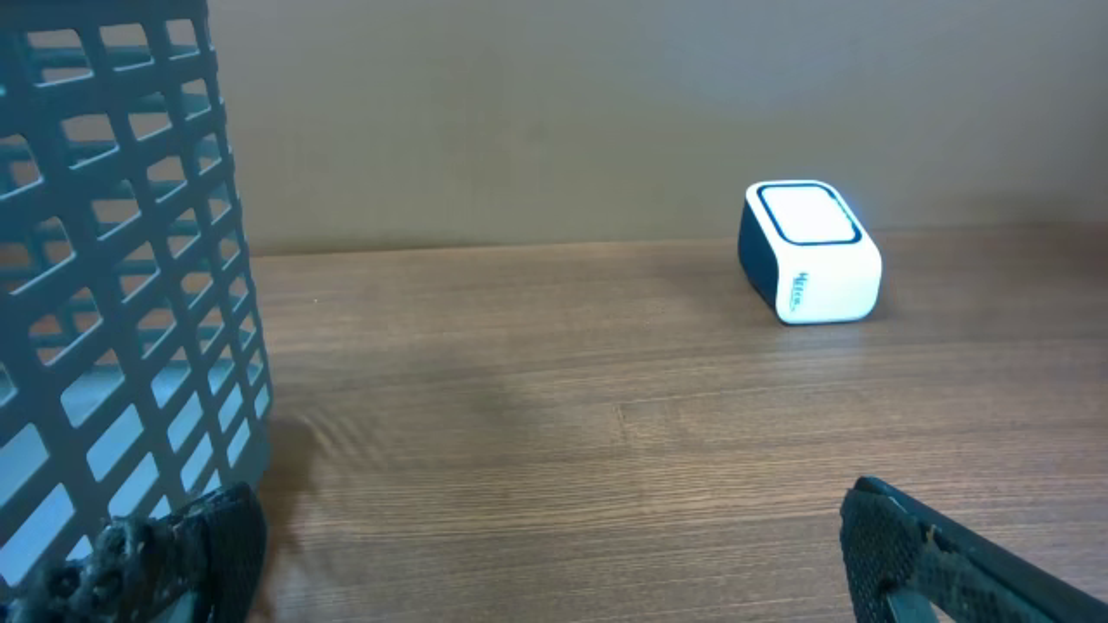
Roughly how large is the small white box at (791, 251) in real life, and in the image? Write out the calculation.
Real span ≈ 12.0 cm
Opposite edges: (738, 251), (878, 251)
Span in pixels = 878 − 738 = 140 px
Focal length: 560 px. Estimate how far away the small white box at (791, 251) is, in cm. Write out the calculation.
Distance from the camera = focal length × real span / span in pixels = 560 × 12.0 / 140 = 48.0 cm
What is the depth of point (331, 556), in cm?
28.4
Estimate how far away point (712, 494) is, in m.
0.32
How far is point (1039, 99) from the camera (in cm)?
59.0
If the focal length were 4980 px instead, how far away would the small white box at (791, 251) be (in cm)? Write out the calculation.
Distance from the camera = focal length × real span / span in pixels = 4980 × 12.0 / 140 = 426.9 cm
